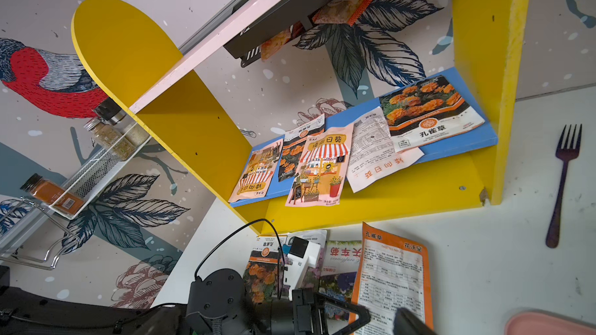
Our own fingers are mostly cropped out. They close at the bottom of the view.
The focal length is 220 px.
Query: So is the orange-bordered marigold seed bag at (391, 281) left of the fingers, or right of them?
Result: right
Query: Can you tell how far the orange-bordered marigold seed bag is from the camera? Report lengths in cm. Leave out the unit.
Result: 36.7
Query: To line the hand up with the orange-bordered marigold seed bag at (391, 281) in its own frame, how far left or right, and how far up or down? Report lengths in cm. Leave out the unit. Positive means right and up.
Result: (18.0, -19.8)
